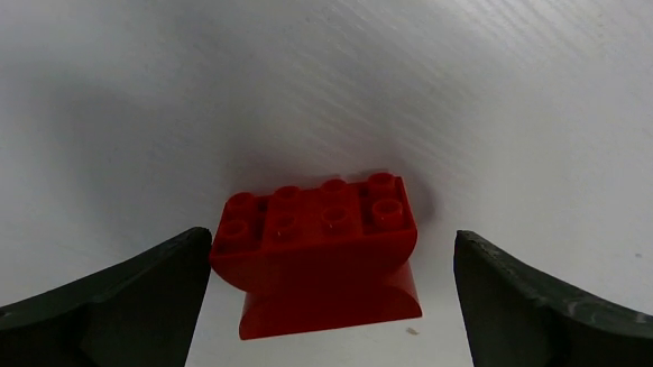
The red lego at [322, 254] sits 17mm from the gripper's fingertips.
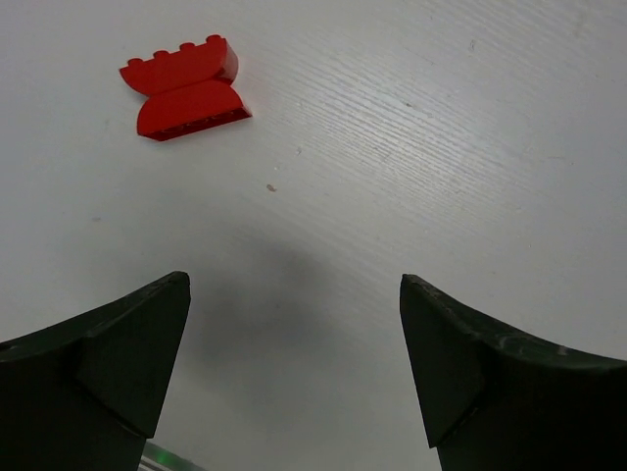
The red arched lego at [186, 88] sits 135mm from the gripper's fingertips.
